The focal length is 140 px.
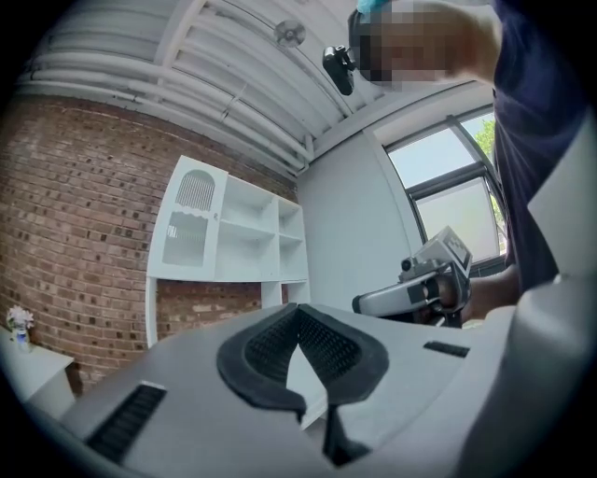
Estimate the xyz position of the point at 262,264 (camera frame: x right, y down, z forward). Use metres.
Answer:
(-0.264, 0.200, 1.028)

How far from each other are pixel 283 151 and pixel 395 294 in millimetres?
1579

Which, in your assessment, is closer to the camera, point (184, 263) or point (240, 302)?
point (184, 263)

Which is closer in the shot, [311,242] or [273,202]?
[273,202]

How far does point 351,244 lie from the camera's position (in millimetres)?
1238

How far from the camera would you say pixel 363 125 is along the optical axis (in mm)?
1205

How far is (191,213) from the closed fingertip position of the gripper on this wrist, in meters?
0.74

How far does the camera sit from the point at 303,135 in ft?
5.17

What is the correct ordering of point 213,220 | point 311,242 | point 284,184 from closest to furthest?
point 213,220
point 311,242
point 284,184

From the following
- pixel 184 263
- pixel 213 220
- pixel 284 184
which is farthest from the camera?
pixel 284 184

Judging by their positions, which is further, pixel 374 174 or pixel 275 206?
pixel 374 174

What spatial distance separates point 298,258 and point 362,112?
168.8cm

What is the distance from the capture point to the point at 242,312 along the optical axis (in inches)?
37.53

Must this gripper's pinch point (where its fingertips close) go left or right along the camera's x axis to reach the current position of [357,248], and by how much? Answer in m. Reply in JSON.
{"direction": "right", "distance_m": 0.522}

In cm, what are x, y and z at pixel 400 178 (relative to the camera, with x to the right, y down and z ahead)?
(107.8, -62.3, 122.5)

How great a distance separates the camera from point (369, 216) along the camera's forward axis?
1162 millimetres

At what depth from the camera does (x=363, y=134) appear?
1294mm

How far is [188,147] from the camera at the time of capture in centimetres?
90.2

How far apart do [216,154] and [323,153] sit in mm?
1259

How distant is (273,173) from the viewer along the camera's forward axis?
64.52 inches

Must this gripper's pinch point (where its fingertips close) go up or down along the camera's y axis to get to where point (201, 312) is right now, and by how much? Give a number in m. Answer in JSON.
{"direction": "down", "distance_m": 0.427}

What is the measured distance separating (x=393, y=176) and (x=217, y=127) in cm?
162.3

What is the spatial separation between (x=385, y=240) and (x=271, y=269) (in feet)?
3.01

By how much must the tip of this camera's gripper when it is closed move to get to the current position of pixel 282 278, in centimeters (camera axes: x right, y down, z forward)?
(-11.3, 21.9, 80.9)

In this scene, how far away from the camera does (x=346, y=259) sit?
1.24 m

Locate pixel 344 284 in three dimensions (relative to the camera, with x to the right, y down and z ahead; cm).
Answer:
(42.4, 42.0, 121.0)

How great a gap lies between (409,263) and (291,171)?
1723 mm
